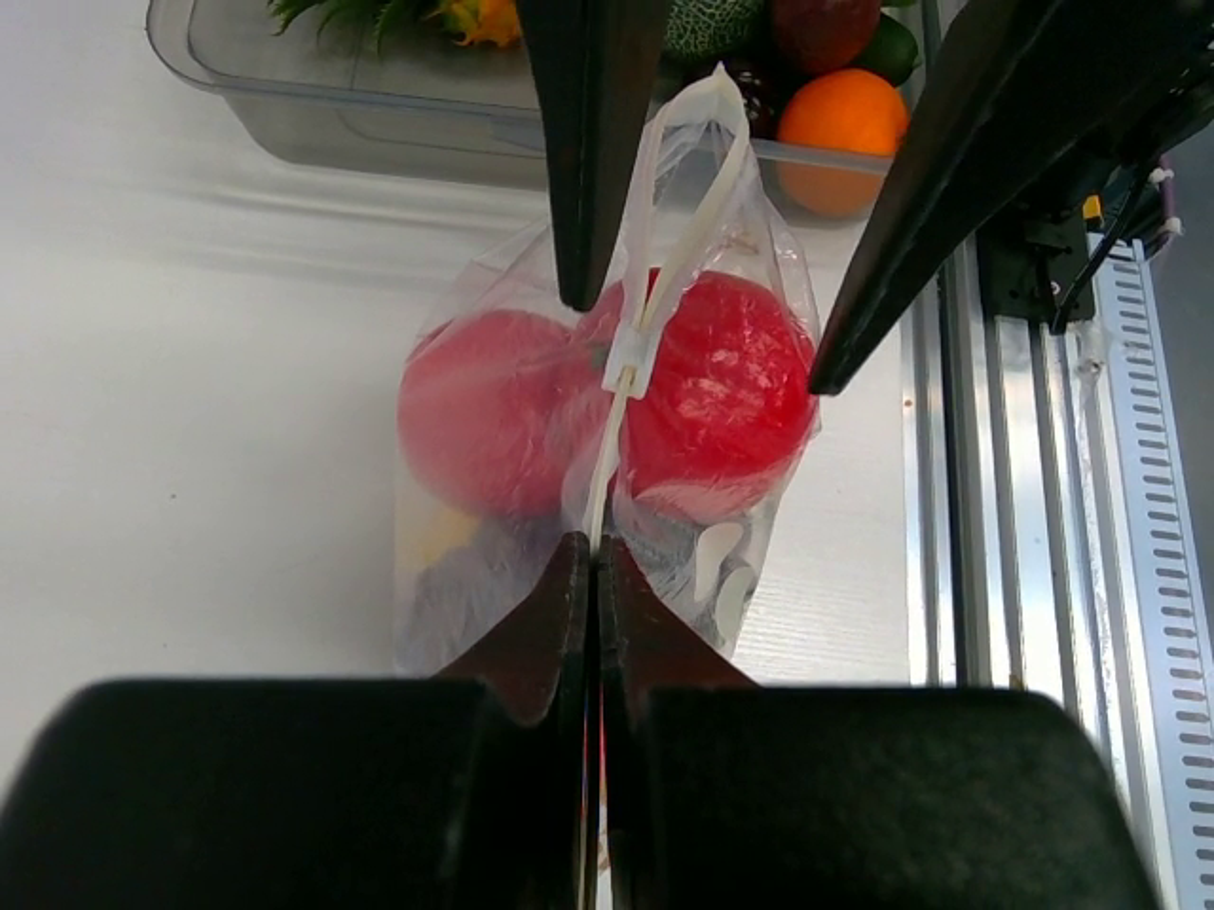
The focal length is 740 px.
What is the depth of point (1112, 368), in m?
0.451
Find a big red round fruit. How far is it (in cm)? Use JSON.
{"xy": [714, 435], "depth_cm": 20.0}
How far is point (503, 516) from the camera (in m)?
0.221
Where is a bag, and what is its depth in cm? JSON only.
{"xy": [651, 418], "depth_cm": 19.9}
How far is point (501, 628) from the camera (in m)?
0.097
